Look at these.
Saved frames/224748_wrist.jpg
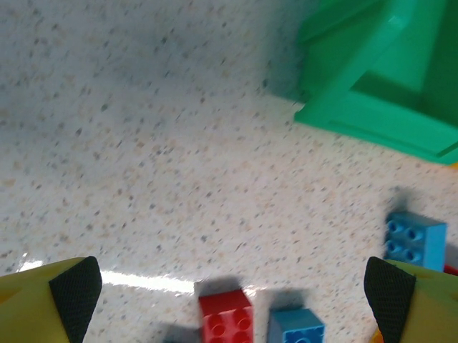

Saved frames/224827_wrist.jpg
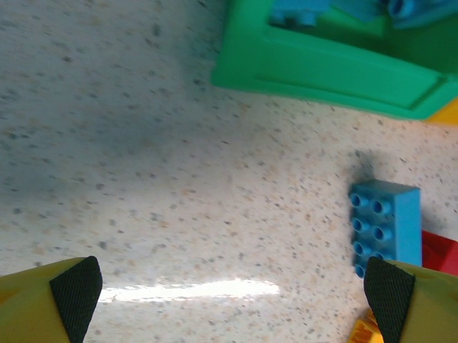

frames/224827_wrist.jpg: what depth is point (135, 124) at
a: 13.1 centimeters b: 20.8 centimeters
a
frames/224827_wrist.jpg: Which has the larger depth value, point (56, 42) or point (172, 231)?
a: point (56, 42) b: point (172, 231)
b
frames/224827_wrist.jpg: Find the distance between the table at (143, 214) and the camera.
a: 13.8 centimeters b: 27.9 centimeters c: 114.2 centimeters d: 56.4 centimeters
a
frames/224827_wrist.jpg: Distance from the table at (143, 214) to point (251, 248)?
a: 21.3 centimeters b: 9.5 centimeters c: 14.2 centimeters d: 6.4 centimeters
d
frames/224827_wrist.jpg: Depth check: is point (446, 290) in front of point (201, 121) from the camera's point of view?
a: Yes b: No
a
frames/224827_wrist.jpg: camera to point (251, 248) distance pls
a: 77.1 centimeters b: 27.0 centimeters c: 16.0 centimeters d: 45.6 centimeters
c
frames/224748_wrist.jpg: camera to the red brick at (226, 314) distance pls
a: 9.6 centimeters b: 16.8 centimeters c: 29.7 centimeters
b
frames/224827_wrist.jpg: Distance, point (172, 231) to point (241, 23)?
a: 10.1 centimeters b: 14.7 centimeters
a
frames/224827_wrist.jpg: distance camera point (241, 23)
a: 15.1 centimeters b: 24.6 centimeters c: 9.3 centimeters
c
